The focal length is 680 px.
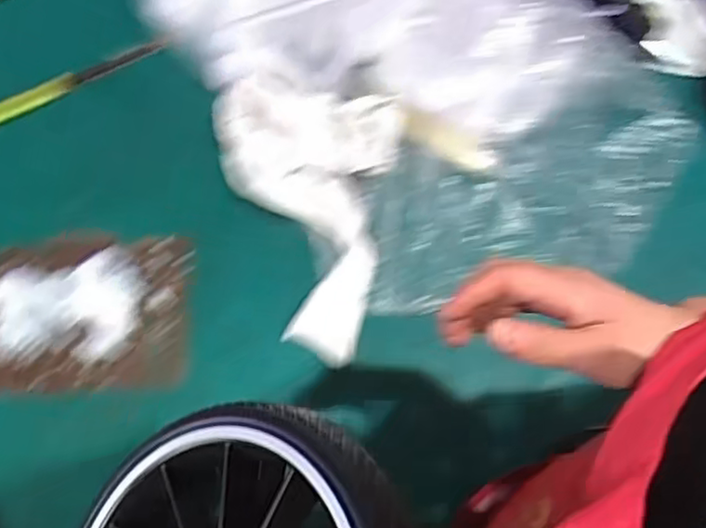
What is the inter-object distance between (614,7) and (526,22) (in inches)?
5.76

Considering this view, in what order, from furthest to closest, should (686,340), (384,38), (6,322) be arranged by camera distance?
(384,38), (6,322), (686,340)

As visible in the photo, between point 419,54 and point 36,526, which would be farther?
point 419,54

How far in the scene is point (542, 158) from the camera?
71.0 centimetres

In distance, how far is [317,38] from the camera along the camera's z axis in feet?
2.242

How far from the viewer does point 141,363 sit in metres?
0.606

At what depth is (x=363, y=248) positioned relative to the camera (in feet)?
2.185

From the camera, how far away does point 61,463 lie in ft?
1.847

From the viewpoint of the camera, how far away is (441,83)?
67.0cm

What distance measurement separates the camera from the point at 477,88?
26.19 inches

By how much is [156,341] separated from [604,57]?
0.508 meters

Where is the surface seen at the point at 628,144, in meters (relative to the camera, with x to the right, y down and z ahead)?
(0.289, -0.125, 0.729)

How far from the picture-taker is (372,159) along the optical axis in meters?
0.692

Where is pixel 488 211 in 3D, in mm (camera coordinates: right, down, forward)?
(137, -53, 699)

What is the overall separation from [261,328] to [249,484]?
0.668 feet

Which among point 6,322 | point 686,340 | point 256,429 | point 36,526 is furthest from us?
point 6,322

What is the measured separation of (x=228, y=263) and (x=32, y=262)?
181mm

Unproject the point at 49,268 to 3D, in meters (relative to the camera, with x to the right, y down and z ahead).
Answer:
(-0.284, 0.005, 0.636)

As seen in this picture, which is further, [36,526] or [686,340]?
[36,526]

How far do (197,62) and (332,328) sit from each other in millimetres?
338

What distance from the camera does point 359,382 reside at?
610 millimetres

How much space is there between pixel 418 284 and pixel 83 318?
1.025ft

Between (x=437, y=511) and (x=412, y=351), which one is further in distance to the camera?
(x=412, y=351)
